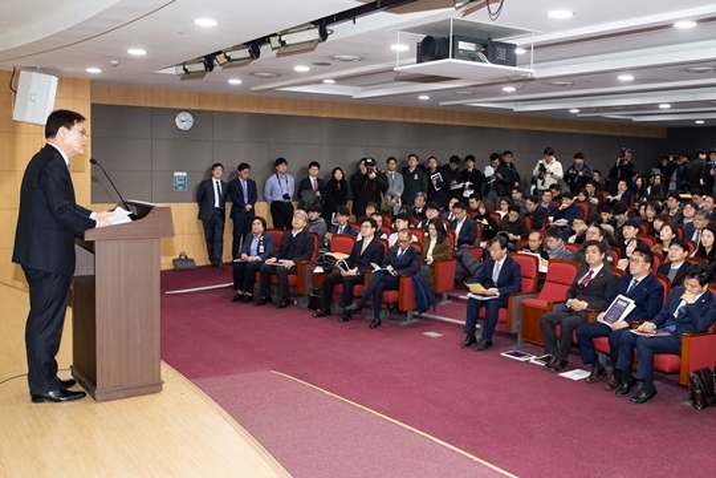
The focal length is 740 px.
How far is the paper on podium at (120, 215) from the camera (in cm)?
380.3
